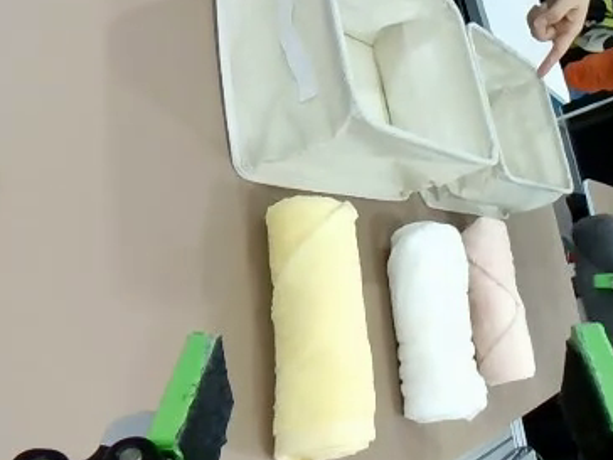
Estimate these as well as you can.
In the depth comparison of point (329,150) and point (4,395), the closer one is point (4,395).
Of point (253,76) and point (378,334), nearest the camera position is point (253,76).
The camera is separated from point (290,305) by 0.478m.
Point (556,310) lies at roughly 1.057m from the camera.
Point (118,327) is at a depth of 0.398m.
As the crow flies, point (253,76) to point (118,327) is 0.253m.
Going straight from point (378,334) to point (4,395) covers 0.385m.
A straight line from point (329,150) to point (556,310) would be 0.743m long.
